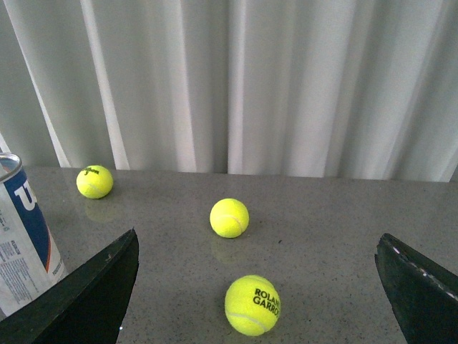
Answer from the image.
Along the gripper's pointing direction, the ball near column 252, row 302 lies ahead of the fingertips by 130mm.
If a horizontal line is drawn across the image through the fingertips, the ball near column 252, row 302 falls below it.
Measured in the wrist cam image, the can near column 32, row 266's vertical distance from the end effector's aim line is 162mm down.
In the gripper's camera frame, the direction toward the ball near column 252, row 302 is down.
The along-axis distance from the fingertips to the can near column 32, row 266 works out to 132mm.
